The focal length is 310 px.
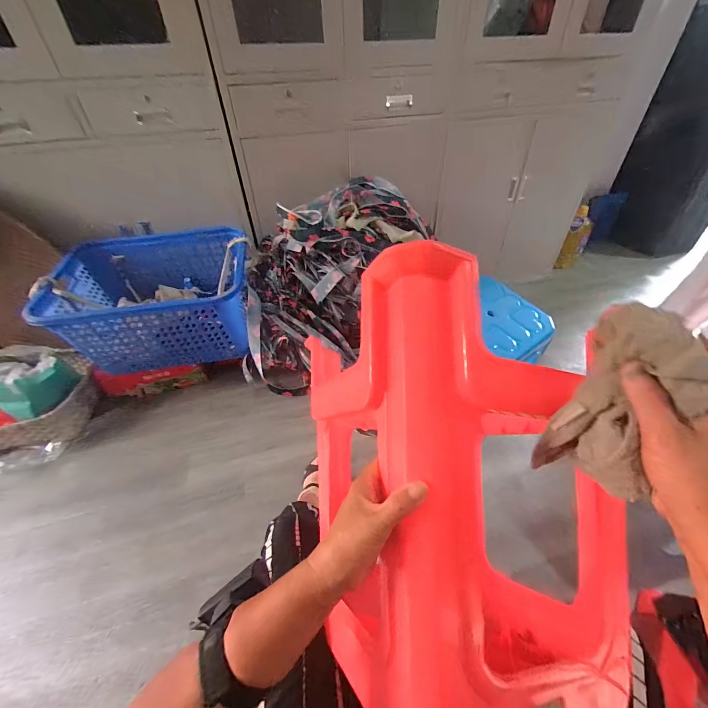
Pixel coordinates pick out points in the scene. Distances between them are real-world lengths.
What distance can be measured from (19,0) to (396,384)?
1495mm

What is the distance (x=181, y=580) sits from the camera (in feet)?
2.785

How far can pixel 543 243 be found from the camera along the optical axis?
1.895 m

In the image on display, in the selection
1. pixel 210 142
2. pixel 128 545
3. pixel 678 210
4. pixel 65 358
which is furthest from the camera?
pixel 678 210

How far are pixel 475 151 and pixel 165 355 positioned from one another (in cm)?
152.3

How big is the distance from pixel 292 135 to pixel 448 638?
1.430 metres

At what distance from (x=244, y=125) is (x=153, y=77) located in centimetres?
36.1

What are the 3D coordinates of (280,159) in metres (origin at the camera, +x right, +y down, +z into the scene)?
(-0.284, -0.751, 1.209)

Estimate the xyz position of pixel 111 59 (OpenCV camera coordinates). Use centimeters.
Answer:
(-79.4, -96.2, 102.4)

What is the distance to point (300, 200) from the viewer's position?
1.316m

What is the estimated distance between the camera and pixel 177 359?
1.107 metres

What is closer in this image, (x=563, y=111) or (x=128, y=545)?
(x=128, y=545)

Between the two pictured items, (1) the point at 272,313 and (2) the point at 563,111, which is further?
(2) the point at 563,111

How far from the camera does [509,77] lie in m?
1.256

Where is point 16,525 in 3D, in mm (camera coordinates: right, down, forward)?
(-1025, 521, 951)

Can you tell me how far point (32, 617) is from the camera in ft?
2.501

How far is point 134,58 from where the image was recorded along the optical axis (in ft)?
3.473

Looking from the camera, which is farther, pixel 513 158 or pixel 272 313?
pixel 513 158

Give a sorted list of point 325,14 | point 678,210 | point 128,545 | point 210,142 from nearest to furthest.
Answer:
point 128,545
point 325,14
point 210,142
point 678,210

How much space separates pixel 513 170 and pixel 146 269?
1.682 m

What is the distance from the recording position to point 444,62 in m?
1.172

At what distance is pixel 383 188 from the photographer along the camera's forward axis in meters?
1.212

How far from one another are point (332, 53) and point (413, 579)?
1453mm
